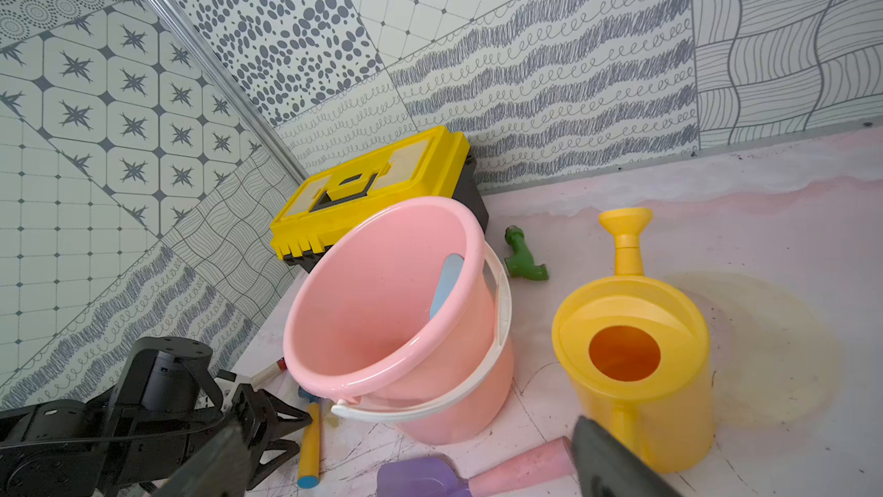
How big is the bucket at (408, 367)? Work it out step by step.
Actual size ≈ 20.4 cm
Opposite edges: (376, 422), (447, 198)
Size in the image = √((447 − 376)² + (422 − 198)²) = 235 px
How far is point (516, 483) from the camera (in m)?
0.308
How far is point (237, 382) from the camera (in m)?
0.488
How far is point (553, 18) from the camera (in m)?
0.456
